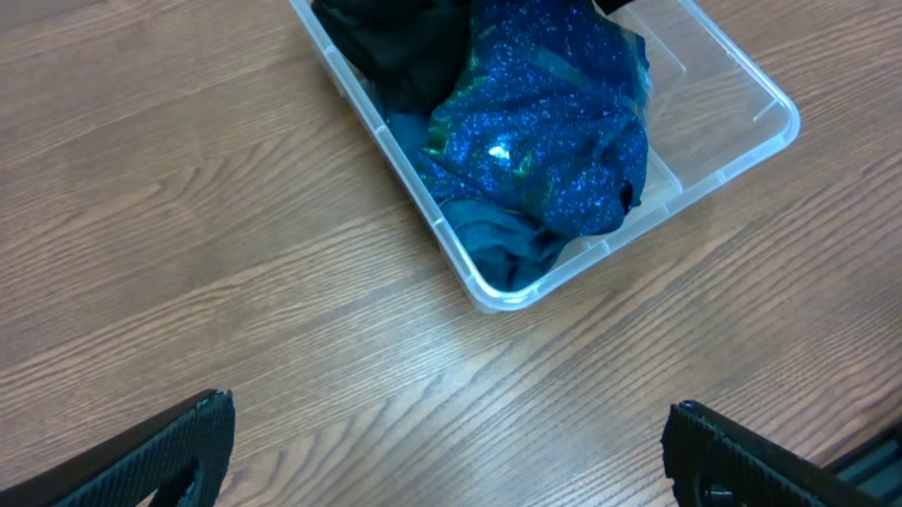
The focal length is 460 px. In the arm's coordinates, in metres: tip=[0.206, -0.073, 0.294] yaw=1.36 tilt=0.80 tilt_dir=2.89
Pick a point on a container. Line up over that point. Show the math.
Container: pixel (725, 120)
Going straight down, the gripper lands at: (437, 415)
Offset right in the image ≈ 0.232 m
Offset up in the image ≈ 0.229 m
Image right, in the arm's axes = (cos(yaw), sin(yaw)) = (cos(1.36), sin(1.36)) = (0.209, 0.978)
Image up, in the arm's axes = (-sin(yaw), cos(yaw)) = (-0.978, 0.209)
Move = offset right · image right + offset up · image up = 0.232 · (0.209, 0.978) + 0.229 · (-0.978, 0.209) = (-0.175, 0.275) m
Target = tip + move = (0.206, -0.073) + (-0.175, 0.275) = (0.031, 0.202) m
Length of the move = √((-0.175)² + 0.275²) = 0.326 m
Lined up before moving (within 0.02 m)? 0.326 ≥ 0.02, so no
